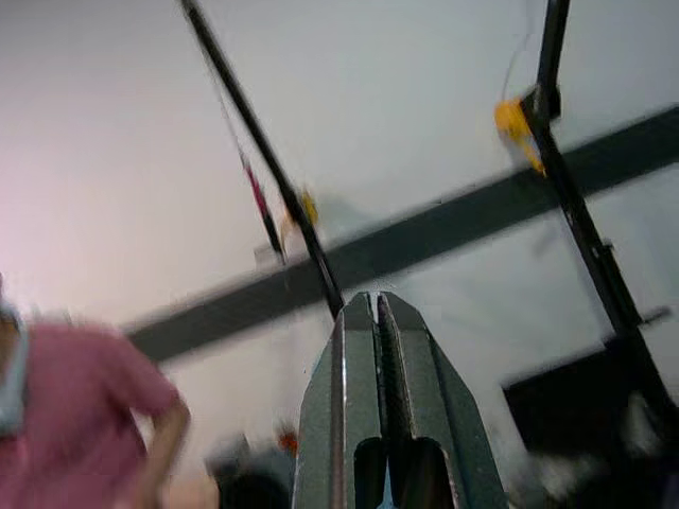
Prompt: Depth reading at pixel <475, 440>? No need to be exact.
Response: Roughly 7 centimeters from the viewpoint.

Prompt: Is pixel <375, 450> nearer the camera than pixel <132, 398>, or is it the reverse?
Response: Looks like pixel <375, 450>.

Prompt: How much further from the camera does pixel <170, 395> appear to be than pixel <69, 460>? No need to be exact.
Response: Something like 15 centimeters.

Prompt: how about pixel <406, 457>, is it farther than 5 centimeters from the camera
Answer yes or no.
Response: Yes

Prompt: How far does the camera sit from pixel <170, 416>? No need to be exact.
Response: Depth: 106 centimeters.

